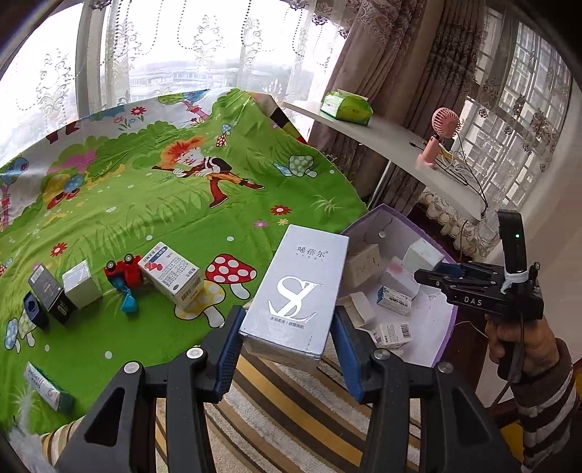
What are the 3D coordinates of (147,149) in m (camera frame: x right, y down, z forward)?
(-0.332, -0.244, 0.418)

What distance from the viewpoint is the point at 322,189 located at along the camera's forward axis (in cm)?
44.0

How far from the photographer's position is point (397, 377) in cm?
6.2

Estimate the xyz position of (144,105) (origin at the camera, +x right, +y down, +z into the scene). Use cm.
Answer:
(-40.0, -41.1, 43.3)

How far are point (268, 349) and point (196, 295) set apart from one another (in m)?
0.17

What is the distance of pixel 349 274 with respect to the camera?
1.276ft

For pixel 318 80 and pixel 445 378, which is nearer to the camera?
pixel 445 378

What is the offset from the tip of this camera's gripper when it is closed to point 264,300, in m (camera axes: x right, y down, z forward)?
(-0.011, -0.010, -0.019)

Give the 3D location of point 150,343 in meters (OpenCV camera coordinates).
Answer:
(-0.147, 0.099, 0.195)

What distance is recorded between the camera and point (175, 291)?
8.01 inches

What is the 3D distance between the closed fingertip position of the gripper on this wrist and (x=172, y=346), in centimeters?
15.5

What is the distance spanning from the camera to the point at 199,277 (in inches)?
9.04

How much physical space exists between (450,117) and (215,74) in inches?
27.94

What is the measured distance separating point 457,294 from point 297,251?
0.592 feet

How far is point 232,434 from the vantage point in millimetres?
150

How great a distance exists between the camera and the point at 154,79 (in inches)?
16.40

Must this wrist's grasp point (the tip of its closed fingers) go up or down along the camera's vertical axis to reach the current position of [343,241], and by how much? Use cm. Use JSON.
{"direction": "up", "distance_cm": 4.1}

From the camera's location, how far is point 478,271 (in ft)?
0.71

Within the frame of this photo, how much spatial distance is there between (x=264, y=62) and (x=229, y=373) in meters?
0.87

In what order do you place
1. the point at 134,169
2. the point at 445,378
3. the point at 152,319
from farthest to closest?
the point at 134,169 > the point at 152,319 > the point at 445,378

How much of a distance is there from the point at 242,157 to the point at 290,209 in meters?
0.17

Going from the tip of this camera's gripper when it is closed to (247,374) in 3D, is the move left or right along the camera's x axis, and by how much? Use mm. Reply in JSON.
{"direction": "left", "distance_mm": 39}

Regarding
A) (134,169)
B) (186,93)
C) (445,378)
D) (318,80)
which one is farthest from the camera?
(318,80)

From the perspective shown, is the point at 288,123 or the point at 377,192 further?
the point at 377,192

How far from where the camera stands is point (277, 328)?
10.1 centimetres

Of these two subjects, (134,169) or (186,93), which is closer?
(134,169)

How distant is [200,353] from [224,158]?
1.516ft
